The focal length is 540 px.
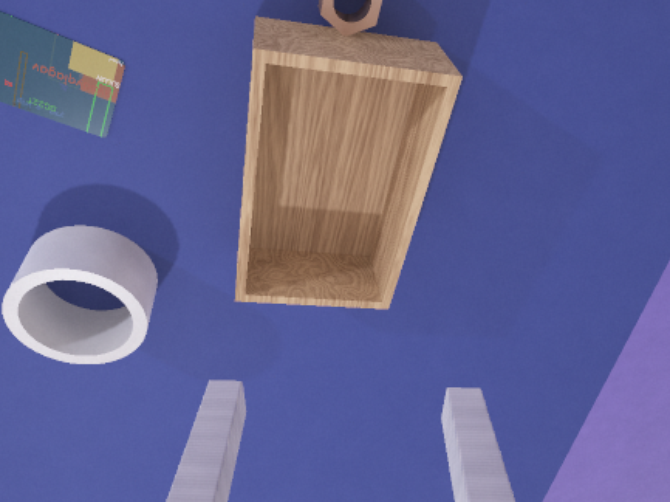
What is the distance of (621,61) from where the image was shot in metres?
0.351

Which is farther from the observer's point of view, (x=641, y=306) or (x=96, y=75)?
(x=641, y=306)

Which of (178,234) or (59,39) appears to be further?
(178,234)

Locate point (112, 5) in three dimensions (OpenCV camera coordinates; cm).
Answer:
(-12.4, -13.6, 30.0)

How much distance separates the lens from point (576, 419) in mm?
613

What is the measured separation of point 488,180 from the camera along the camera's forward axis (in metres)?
0.398

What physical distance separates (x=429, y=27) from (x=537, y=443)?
20.21 inches

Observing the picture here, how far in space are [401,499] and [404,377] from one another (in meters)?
0.251

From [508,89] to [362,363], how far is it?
0.919 feet

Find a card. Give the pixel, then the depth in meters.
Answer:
(36, 68), 0.316 meters

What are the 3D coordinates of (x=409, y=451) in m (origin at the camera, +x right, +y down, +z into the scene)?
(0.086, 0.231, 0.621)

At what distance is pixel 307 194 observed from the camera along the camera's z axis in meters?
0.386

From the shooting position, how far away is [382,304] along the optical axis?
15.28 inches

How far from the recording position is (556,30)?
334mm

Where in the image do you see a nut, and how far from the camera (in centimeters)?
[359,16], 30.7 centimeters

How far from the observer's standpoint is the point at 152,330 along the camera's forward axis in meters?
0.459

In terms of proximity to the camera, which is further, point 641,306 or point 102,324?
point 641,306

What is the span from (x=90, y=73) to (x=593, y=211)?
0.372 metres

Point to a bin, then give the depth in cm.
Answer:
[336,161], 37.2 cm

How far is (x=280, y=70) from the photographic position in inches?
12.94
